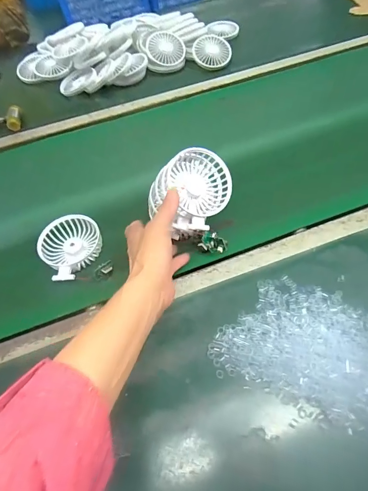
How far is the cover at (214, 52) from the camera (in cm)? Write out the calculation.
Edge pixels: (191, 52), (232, 52)
Real span ≈ 9.2 cm
Span in the image = 232 - 191 = 41 px
Focal length ≈ 330 px
Distance = focal length * real span / span in the image = 330 * 9.2 / 41 = 74.0 cm
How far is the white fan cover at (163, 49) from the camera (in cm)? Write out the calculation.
Edge pixels: (165, 30), (165, 73)
Real span ≈ 9.6 cm
Span in the image = 73 - 30 = 43 px
Distance = focal length * real span / span in the image = 330 * 9.6 / 43 = 73.7 cm
